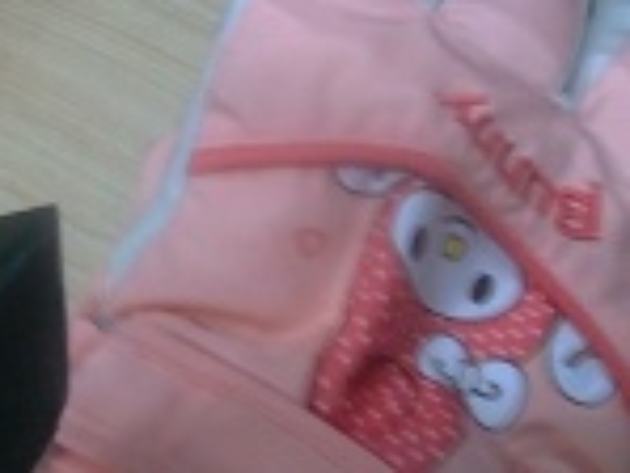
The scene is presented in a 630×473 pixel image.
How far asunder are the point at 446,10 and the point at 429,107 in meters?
0.022

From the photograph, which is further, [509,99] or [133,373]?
[509,99]

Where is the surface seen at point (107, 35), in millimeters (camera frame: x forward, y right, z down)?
(283, -64, -62)

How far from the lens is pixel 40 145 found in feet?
0.866

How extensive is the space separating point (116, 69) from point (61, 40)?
0.082 ft

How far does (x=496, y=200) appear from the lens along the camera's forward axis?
138 millimetres

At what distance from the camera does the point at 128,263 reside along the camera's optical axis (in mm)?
139

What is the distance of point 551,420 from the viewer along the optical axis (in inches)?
5.21

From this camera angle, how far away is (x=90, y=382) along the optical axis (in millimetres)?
122

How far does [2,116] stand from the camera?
0.272 metres

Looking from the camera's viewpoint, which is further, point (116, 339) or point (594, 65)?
point (594, 65)

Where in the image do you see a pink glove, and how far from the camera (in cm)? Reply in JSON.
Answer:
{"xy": [408, 293], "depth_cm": 13.2}

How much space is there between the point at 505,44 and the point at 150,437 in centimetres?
8.4

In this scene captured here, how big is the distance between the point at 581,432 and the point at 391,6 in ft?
0.231

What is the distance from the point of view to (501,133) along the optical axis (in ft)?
0.458

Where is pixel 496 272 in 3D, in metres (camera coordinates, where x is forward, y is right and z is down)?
(0.138, 0.027, 0.005)

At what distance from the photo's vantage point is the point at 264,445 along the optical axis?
0.379ft
